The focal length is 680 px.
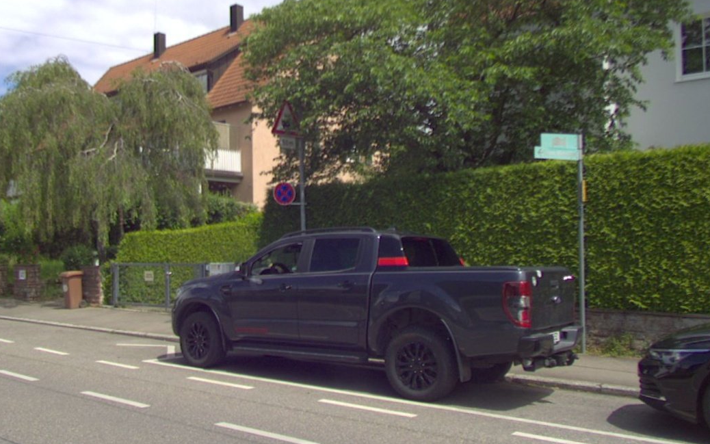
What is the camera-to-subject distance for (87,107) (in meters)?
17.6

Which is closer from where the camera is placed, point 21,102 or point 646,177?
point 646,177

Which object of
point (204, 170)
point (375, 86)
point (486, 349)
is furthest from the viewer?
point (204, 170)

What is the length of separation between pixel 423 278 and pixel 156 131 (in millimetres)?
14860

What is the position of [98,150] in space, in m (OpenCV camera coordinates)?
(-6.73, -1.86, 17.17)

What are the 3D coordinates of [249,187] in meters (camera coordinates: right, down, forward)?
(-4.33, -1.36, 27.69)

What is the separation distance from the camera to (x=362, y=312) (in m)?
7.68

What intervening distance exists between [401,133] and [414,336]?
14.5 ft

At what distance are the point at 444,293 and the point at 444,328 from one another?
44cm

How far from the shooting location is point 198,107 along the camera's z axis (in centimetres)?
1889

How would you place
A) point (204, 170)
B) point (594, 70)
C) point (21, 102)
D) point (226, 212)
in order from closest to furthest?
point (594, 70), point (21, 102), point (204, 170), point (226, 212)

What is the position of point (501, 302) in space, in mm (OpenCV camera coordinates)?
(1368, 749, 6923)

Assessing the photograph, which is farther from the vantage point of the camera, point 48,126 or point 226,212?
point 226,212

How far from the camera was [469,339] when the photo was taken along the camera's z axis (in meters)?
7.01

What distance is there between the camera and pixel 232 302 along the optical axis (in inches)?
342

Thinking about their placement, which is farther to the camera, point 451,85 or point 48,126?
point 48,126

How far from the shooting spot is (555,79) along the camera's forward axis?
452 inches

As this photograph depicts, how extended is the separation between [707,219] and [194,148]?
11.8m

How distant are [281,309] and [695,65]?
13.9 metres

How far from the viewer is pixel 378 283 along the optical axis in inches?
298

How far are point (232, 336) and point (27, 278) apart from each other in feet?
40.4

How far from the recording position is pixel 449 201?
1164cm

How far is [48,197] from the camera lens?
16772mm
